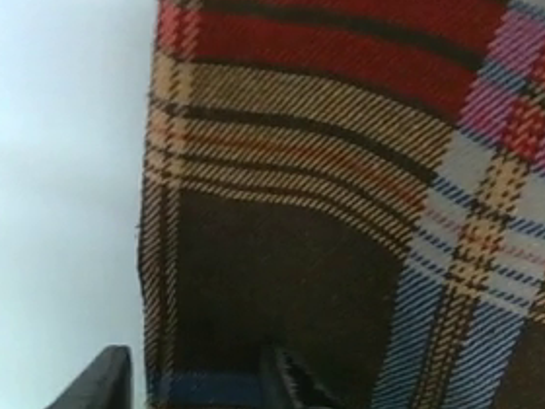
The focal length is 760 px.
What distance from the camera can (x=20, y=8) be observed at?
160 mm

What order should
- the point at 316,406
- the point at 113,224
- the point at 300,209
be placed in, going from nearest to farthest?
the point at 316,406 < the point at 300,209 < the point at 113,224

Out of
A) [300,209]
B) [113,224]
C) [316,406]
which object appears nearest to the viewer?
[316,406]

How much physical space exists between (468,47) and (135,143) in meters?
0.075

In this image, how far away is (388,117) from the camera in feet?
0.394

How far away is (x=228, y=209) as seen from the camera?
5.01 inches

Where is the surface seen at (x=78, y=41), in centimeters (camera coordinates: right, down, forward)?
(-4.0, -3.4, 15.6)

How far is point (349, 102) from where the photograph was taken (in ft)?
0.395

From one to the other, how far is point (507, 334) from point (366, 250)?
0.026 m

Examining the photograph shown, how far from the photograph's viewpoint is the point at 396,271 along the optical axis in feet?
0.424

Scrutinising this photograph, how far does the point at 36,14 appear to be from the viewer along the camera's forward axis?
159 mm

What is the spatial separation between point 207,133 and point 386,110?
0.029 m

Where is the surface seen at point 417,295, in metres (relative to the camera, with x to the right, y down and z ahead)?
(0.024, 0.015, 0.129)

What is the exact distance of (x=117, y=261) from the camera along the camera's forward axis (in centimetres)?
17.8

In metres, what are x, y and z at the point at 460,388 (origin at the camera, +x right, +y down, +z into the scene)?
(0.032, 0.032, 0.131)

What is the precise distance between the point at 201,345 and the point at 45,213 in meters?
0.070

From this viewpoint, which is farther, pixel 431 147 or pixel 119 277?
pixel 119 277

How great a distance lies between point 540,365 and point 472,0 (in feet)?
0.191

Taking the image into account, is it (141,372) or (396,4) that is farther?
(141,372)

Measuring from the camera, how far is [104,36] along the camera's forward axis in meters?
0.152

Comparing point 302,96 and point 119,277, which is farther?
point 119,277

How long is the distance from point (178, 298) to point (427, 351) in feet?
0.146

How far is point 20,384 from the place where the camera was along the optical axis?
22.5 centimetres
